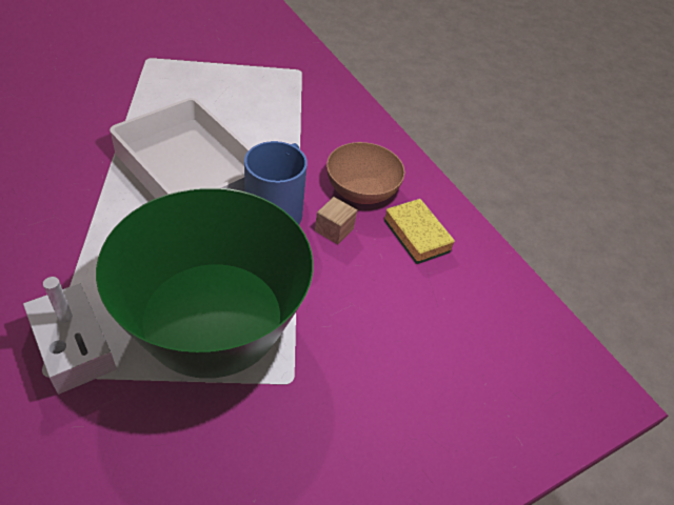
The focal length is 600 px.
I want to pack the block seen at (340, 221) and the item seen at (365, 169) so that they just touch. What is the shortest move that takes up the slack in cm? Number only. 2.0
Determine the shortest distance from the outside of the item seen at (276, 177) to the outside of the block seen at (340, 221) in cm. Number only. 2.5
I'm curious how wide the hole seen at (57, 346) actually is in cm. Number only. 1.8
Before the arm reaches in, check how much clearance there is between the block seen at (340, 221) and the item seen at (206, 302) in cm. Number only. 10.1
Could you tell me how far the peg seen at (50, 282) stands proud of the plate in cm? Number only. 6.3
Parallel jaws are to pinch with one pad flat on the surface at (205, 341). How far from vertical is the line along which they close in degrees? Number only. 0
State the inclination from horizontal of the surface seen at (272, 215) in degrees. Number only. 75
